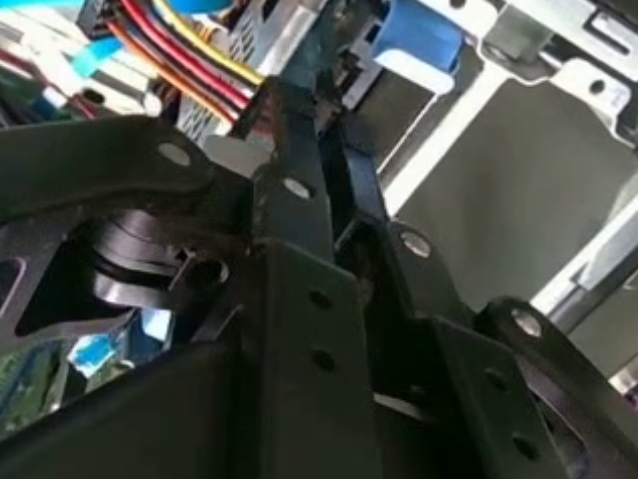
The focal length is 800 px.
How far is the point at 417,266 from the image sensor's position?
0.406 ft

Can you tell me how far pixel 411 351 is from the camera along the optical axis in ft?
0.345

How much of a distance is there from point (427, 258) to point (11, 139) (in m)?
0.066

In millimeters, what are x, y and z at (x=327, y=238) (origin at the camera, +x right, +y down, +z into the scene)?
(1, 0, 112)

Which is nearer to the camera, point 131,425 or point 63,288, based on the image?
point 131,425

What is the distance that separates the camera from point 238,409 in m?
0.078

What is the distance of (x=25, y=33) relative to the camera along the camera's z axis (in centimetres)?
26.9

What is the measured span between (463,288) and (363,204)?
12.9cm

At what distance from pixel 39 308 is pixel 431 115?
3.90 inches

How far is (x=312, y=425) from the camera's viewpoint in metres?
0.074

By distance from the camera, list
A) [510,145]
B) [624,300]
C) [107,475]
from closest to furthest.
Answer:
[107,475], [624,300], [510,145]

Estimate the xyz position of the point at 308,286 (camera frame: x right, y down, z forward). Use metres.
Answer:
(-0.001, 0.005, 0.093)

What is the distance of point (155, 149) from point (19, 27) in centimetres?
18.9

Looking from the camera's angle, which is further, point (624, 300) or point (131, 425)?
point (624, 300)

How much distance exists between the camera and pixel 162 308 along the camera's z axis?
108 mm

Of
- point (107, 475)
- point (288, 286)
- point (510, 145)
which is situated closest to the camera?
point (107, 475)

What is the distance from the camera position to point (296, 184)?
124 millimetres

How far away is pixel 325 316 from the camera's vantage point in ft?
0.293

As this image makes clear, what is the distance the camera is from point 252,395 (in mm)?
76

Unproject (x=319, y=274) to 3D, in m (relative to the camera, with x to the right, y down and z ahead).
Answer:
(0.000, 0.004, 0.096)

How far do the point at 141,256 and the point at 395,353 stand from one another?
0.036m

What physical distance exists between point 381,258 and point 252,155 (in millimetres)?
27

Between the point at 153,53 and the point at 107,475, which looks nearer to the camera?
the point at 107,475
